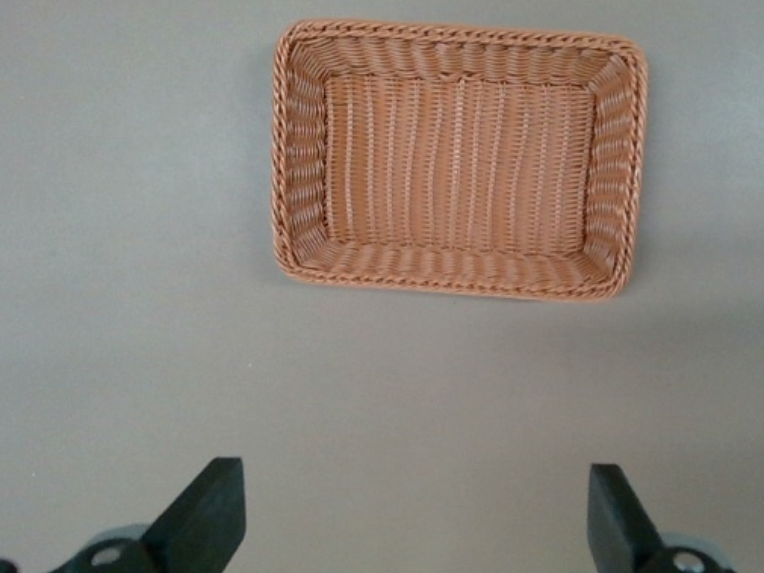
Question: Determine the length of the basket at 454,157.
Answer: approx. 0.344 m

Question: narrower than 0.61 m, the basket at 454,157?
Answer: yes

